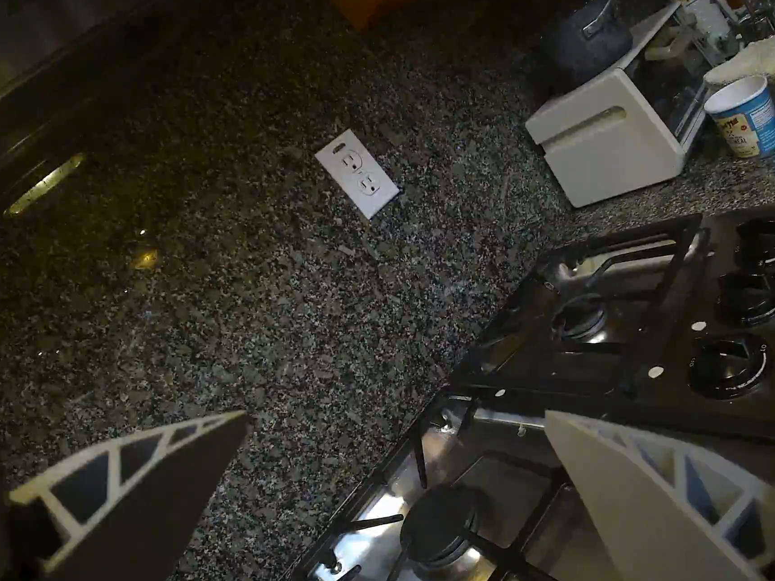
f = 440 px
The object referred to as the white wall outlet @ 345,157 is roughly 0.111 m long.
The scene depth at the white wall outlet @ 345,157 is 0.592 m.
